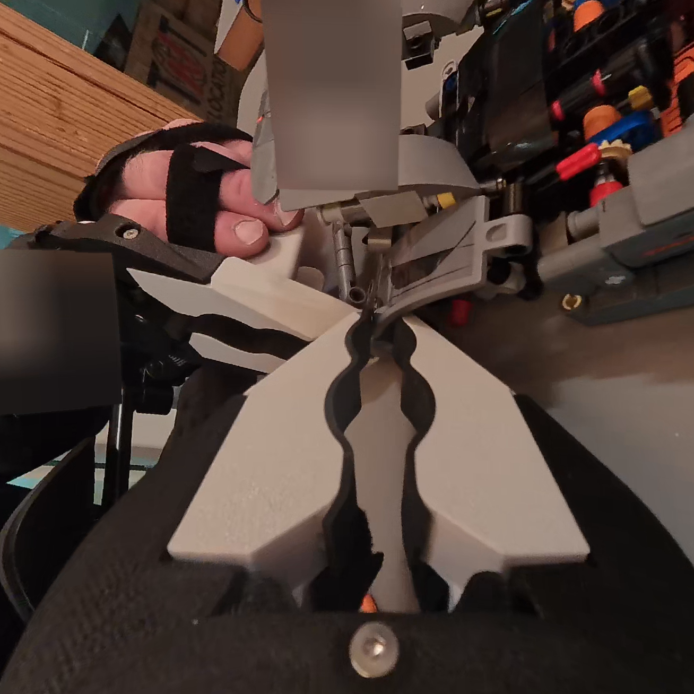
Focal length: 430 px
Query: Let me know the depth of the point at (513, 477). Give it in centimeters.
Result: 7.3 centimeters
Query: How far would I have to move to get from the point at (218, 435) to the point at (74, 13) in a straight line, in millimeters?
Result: 4244 millimeters
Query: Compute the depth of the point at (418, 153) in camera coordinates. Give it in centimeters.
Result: 10.9 centimeters
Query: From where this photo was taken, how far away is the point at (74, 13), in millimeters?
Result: 3152 millimeters
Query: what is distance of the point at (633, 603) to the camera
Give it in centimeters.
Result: 5.4 centimeters
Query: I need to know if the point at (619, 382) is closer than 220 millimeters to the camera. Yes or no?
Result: yes
